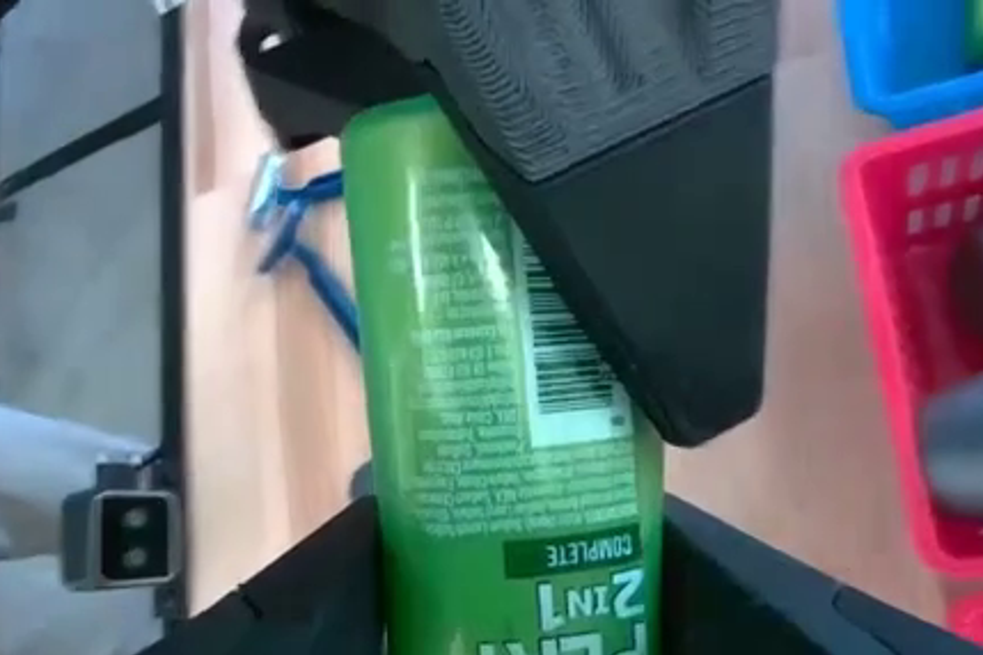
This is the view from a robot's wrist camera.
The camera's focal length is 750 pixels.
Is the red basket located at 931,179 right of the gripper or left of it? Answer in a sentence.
The red basket located at 931,179 lies to the gripper's right.
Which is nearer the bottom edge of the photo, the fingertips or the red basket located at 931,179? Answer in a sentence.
The fingertips are nearer the bottom of the photo than the red basket located at 931,179.
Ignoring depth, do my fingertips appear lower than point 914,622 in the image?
No.
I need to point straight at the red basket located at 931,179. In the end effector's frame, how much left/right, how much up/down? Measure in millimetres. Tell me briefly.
The gripper should go 122 millimetres right and 43 millimetres up.
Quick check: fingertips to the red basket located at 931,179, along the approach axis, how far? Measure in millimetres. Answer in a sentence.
Moving straight along its axis, the tool tip reaches the level of the red basket located at 931,179 after 121 millimetres.
